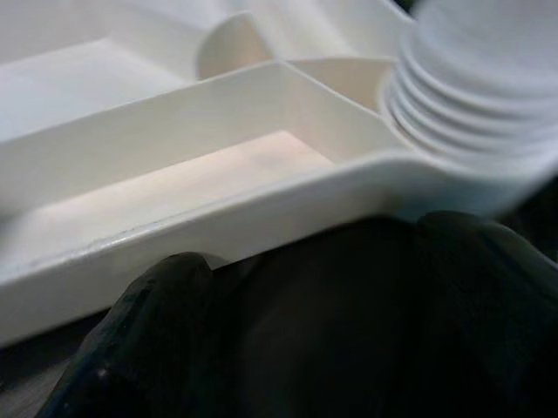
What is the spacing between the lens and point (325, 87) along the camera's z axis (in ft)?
0.357

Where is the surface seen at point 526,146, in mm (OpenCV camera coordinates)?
(52, -13, 76)

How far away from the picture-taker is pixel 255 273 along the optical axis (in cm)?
9.8

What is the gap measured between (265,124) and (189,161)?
0.035 meters

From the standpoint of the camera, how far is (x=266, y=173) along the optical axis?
0.130m

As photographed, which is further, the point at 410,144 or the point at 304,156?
the point at 304,156

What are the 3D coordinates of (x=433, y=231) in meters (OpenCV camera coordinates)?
(0.032, 0.005, 0.074)

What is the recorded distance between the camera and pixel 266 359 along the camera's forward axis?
88 millimetres

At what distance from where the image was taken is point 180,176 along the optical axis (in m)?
0.135

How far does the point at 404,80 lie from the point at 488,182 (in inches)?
1.31

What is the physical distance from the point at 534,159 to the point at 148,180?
124mm

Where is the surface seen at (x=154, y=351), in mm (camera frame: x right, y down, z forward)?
(-24, 27, 65)

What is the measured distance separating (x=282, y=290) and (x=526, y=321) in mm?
56

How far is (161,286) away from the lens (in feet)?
0.237

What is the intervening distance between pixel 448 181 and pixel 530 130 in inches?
0.80

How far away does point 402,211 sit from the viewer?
10.1 cm

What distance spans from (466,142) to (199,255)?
0.225 feet

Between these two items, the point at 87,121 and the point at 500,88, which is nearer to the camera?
the point at 500,88

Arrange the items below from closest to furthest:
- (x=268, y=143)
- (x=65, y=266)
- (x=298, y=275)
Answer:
(x=65, y=266), (x=298, y=275), (x=268, y=143)

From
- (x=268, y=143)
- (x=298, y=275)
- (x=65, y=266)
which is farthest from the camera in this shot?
(x=268, y=143)

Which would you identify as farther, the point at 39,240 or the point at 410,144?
the point at 39,240

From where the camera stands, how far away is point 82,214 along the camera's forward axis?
0.419ft

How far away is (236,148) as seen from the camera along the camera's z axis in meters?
0.148
